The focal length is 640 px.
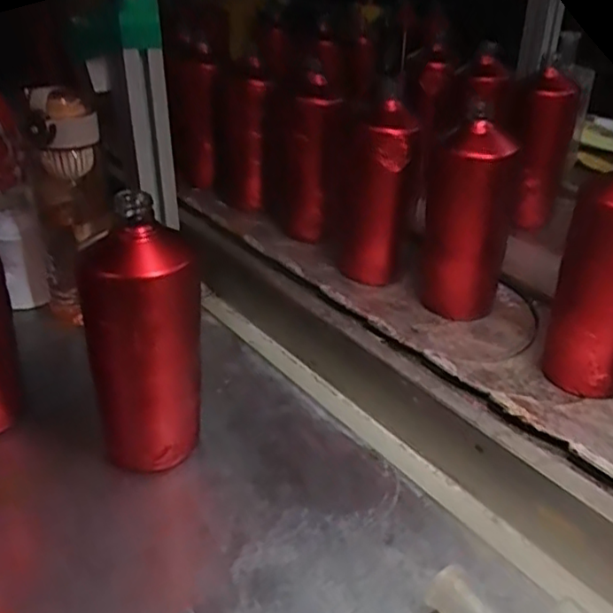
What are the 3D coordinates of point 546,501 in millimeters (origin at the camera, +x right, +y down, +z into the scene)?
(183, 149, 489)

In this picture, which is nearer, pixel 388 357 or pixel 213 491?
pixel 213 491

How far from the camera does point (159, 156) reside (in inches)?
30.73

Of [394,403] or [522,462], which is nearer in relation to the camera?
[522,462]

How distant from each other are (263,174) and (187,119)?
0.227 metres

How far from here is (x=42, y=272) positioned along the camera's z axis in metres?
0.775

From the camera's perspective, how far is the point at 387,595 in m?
0.426

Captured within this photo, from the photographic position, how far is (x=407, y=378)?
57.1cm

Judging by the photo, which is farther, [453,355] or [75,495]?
[453,355]

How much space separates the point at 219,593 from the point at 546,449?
0.274 meters

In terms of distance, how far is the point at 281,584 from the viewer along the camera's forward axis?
1.414 ft

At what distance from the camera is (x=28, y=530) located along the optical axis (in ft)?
1.537

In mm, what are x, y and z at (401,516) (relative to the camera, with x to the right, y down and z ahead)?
(73, 160, 489)

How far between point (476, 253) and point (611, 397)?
186mm

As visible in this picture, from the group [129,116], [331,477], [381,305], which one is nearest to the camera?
[331,477]

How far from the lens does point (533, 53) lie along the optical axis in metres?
1.104

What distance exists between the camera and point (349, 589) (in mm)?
428

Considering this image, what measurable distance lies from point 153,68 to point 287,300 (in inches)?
12.07

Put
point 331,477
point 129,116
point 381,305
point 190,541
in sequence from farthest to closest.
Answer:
point 129,116, point 381,305, point 331,477, point 190,541

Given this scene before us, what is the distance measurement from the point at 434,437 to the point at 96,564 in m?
0.293

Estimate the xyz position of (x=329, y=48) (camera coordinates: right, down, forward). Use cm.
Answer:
(4.6, -52.4, 130.0)

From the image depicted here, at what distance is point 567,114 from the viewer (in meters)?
0.867

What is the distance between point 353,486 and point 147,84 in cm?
52.0
